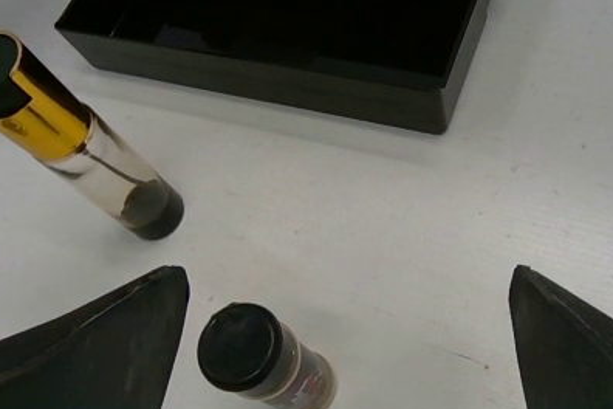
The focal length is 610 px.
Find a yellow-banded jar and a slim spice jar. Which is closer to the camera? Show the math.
Yellow-banded jar: at (62, 130), depth ~ 32.2 cm
Slim spice jar: at (263, 363), depth ~ 26.9 cm
Comparison: 26.9 < 32.2
Closer: slim spice jar
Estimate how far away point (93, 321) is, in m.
0.105
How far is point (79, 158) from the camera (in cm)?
34.0
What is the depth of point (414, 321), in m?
0.370
